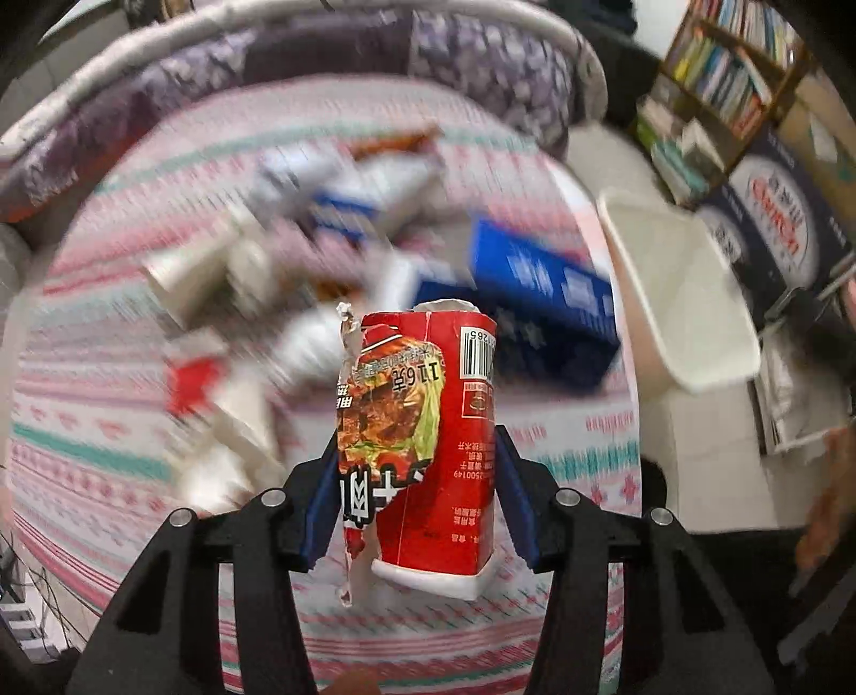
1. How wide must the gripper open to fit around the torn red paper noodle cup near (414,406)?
4.6 centimetres.
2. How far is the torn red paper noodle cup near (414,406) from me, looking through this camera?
9.2 centimetres.
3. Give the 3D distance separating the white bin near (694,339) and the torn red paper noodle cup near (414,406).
47.6 centimetres.
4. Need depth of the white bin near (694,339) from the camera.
35.5 centimetres.
